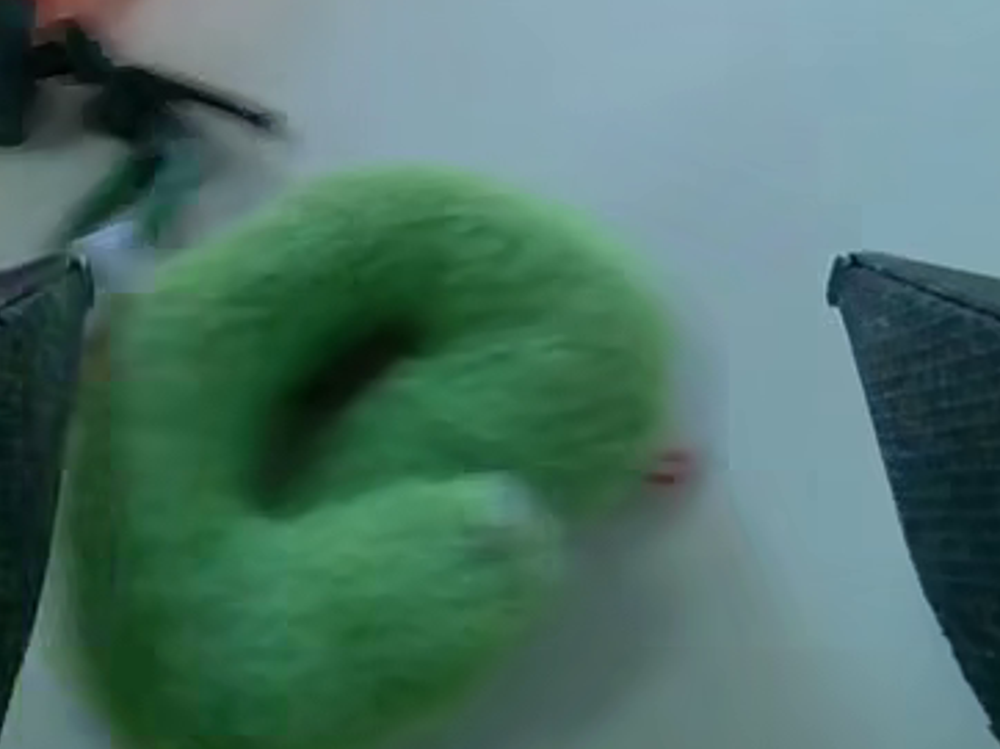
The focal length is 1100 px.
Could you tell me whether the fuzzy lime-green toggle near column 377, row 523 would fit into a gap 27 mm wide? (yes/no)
No

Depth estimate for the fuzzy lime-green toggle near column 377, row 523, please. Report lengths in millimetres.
~93 mm

